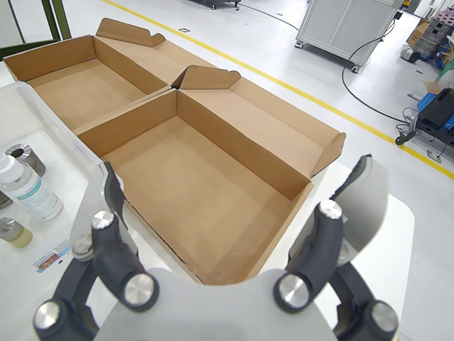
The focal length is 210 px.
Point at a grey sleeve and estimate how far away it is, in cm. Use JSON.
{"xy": [26, 157], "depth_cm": 29.7}
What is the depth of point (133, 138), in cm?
41.2
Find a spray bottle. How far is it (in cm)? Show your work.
Position in the image: (26, 188)
Endpoints: (6, 195), (32, 169)
Size in the image = sqrt((32 - 6)^2 + (195 - 169)^2) = 37 px
Actual size: about 4.1 cm
Distance from the camera = focal length * actual size / size in the image = 210 * 4.1 / 37 = 23.3 cm
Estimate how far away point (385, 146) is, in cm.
161.3
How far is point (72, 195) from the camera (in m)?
0.32
